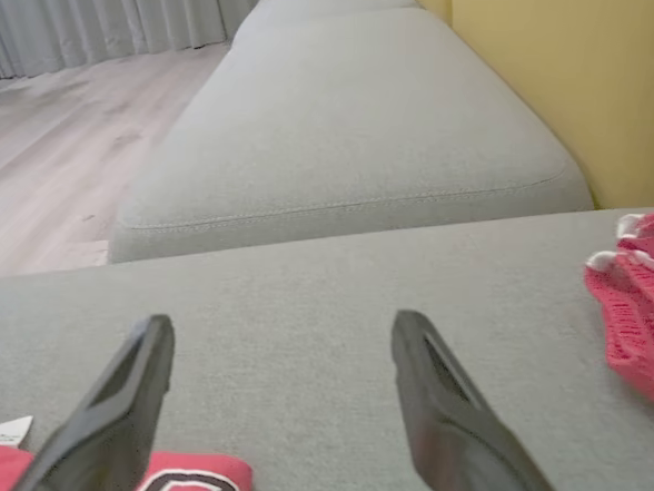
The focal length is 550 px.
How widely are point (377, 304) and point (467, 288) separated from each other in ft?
0.199

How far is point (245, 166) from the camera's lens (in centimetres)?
66.7

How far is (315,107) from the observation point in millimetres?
789

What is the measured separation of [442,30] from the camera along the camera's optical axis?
1.191 m

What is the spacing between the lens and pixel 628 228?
32.3 cm

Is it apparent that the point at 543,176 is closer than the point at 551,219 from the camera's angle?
No

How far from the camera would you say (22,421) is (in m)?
0.292

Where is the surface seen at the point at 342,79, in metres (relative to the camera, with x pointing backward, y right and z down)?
(-0.899, 0.022, -0.262)

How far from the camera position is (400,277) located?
1.270 feet

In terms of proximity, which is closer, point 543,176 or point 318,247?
point 318,247

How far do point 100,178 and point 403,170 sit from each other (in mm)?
1391

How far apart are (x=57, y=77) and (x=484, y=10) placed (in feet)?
10.280

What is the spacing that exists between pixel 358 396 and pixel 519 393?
0.265 feet

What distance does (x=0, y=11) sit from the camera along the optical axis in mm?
3456

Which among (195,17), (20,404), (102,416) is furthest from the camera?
(195,17)

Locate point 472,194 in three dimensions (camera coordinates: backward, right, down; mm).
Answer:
(-595, 150, -52)

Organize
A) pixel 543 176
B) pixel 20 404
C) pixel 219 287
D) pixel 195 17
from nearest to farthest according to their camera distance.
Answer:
pixel 20 404, pixel 219 287, pixel 543 176, pixel 195 17

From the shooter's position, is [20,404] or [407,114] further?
[407,114]

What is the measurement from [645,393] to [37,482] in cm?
27.6

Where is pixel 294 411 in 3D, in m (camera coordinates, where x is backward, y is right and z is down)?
(-0.281, -0.017, 0.087)

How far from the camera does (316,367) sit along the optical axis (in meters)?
0.309

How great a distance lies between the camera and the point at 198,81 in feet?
8.785

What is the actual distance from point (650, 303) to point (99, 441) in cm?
30.1
